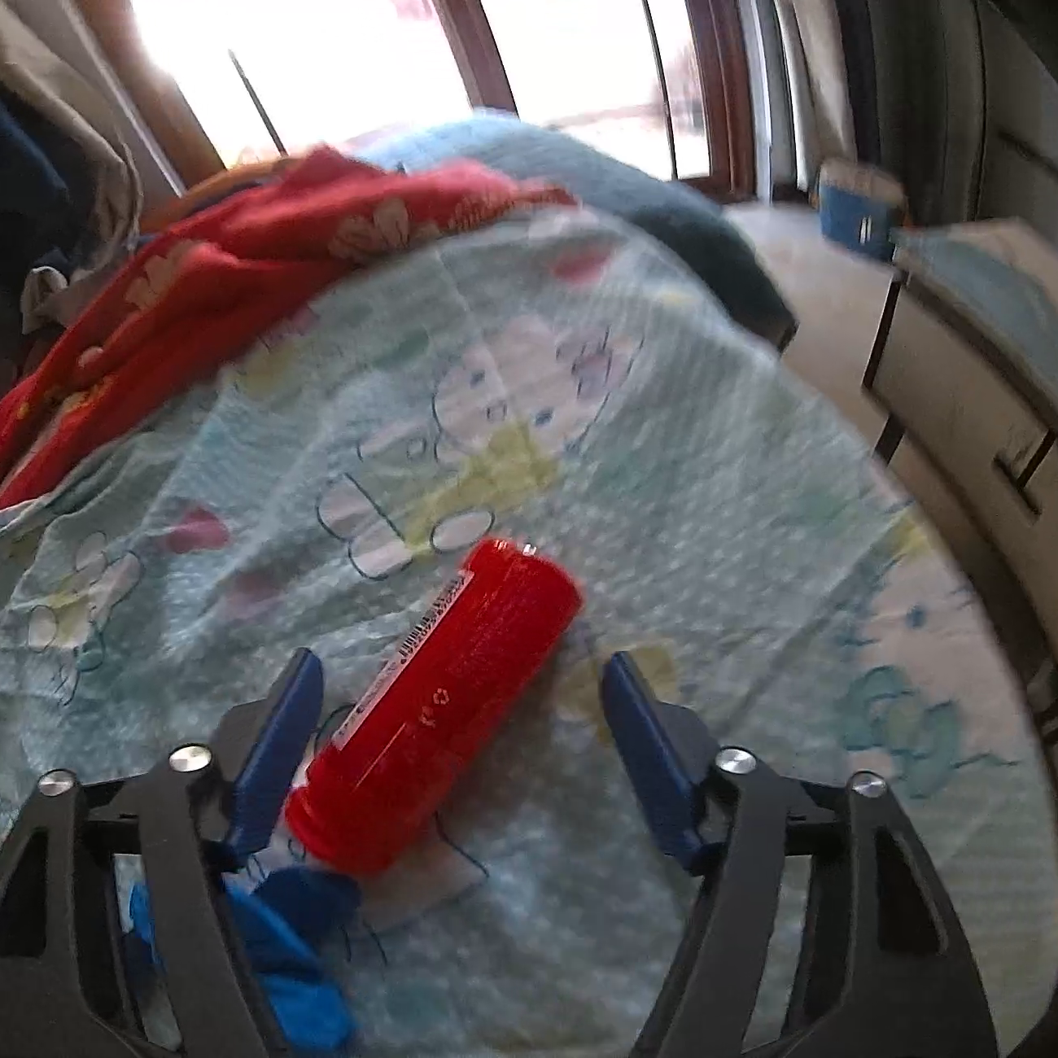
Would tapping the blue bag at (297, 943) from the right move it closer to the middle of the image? no
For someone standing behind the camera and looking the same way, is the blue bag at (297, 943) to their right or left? left
